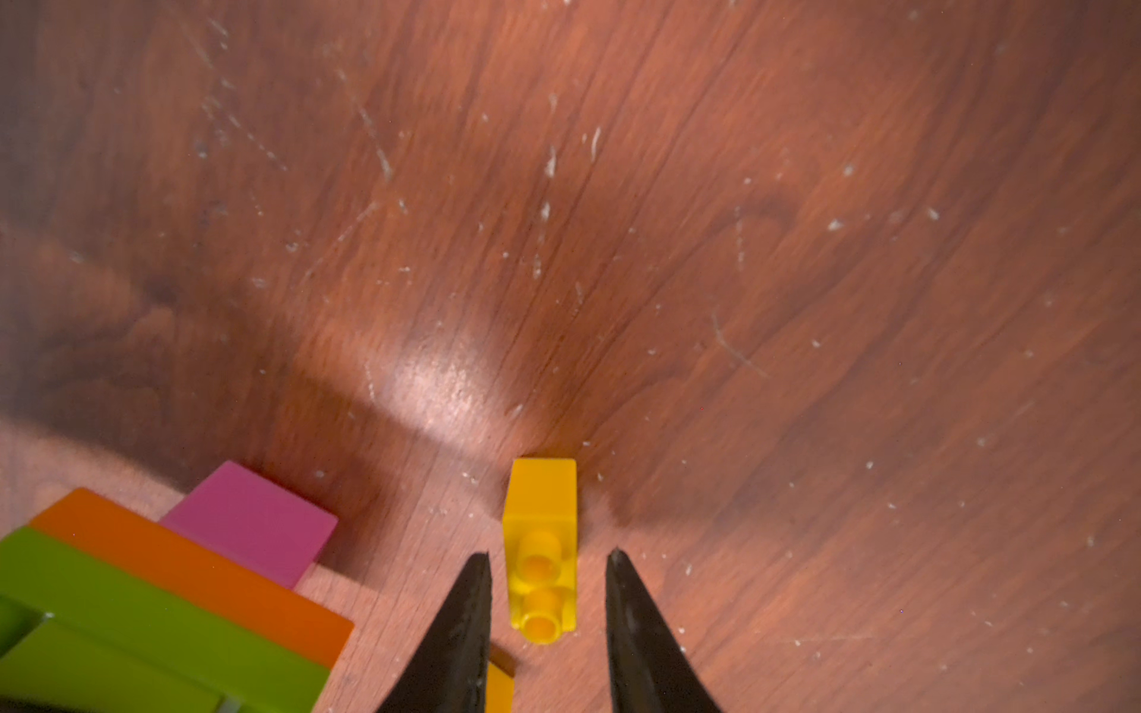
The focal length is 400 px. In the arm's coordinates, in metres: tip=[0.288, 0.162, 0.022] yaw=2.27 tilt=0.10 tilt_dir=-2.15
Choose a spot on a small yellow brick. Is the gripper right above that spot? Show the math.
Small yellow brick: at (541, 512)
Where the gripper would land: (553, 577)
Offset right in the picture ≈ -0.003 m
Offset up in the picture ≈ 0.022 m
Picture right, in the arm's axes = (cos(yaw), sin(yaw)) = (cos(2.27), sin(2.27)) = (-0.644, 0.765)
Picture up, in the arm's axes = (-sin(yaw), cos(yaw)) = (-0.765, -0.644)
Move = offset right × picture right + offset up × picture up = -0.003 × (-0.644, 0.765) + 0.022 × (-0.765, -0.644) = (-0.015, -0.016) m
Goal = tip + move = (0.288, 0.162) + (-0.015, -0.016) = (0.273, 0.146) m
Length of the move = √((-0.015)² + (-0.016)²) = 0.022 m
Lined up (within 0.02 m)? 0.022 ≥ 0.02, so no
